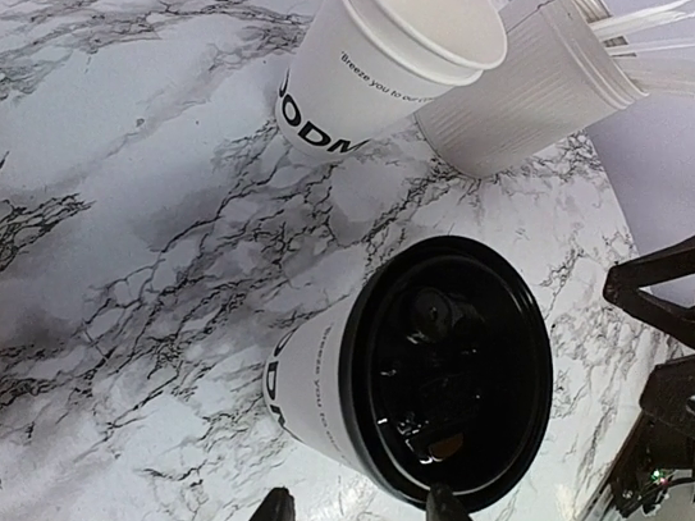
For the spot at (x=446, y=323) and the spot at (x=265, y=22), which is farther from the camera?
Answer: The spot at (x=265, y=22), it's more distant.
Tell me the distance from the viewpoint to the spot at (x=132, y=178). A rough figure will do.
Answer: About 21 cm.
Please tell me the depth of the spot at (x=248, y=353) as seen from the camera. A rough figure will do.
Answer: Approximately 22 cm.
